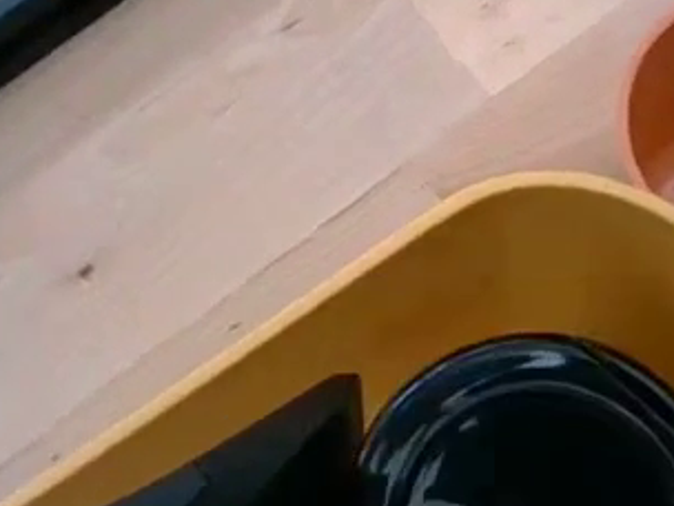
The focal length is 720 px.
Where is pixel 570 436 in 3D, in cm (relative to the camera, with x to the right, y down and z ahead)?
(2.5, 2.0, 7.4)

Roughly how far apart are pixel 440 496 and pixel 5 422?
17.4 cm

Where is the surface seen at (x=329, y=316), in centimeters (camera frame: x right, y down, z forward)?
(-0.1, 1.0, 12.0)

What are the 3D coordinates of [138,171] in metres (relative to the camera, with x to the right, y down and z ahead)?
(-0.057, -0.023, 0.225)

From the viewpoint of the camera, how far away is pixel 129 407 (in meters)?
0.207

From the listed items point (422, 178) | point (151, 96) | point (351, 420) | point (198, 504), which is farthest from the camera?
point (151, 96)

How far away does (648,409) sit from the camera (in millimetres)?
74

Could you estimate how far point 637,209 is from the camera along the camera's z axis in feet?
0.346

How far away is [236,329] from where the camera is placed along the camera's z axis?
0.672 feet

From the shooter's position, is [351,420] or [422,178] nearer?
[351,420]

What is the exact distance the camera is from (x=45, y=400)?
0.214m

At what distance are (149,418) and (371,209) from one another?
0.099m

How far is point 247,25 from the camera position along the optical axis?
22.8 centimetres

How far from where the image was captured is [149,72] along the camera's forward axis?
0.233 m

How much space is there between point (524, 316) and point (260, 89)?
11.8 cm

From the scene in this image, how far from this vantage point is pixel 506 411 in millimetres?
77

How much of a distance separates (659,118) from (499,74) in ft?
0.185

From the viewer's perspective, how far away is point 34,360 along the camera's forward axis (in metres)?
0.219

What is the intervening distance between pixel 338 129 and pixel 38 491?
0.125m

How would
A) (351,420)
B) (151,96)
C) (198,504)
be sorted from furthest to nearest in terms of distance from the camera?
(151,96), (351,420), (198,504)

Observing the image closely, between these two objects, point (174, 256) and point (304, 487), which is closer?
point (304, 487)

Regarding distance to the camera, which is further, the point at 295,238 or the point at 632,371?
the point at 295,238

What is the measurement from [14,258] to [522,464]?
0.191 m
